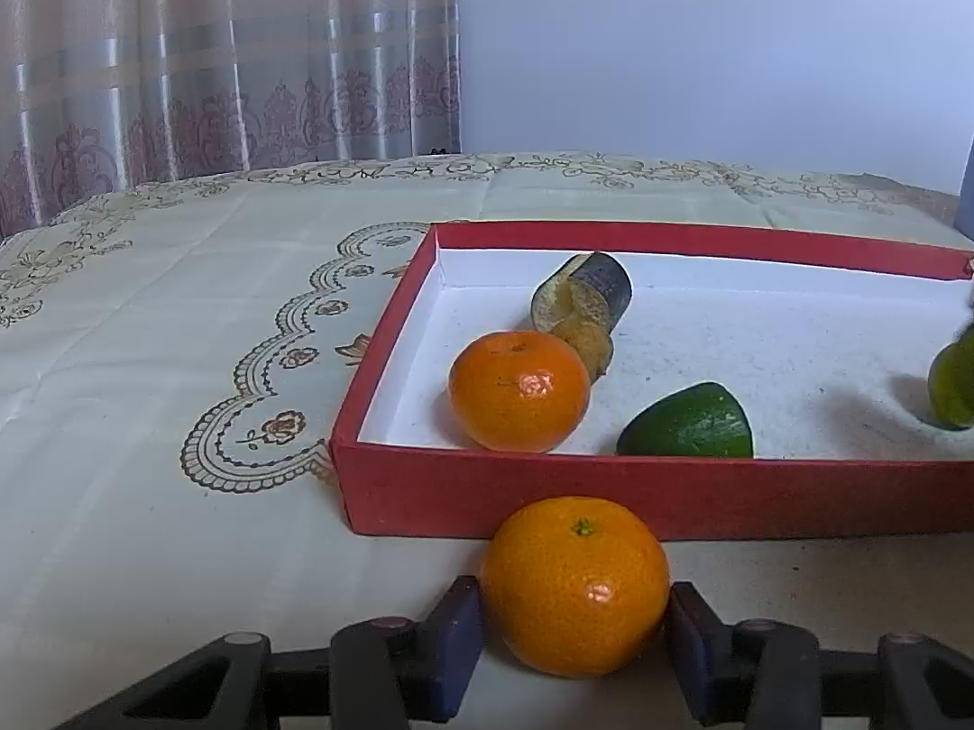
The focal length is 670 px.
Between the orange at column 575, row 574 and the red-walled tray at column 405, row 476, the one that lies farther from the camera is the red-walled tray.
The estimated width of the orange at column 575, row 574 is 4 cm.
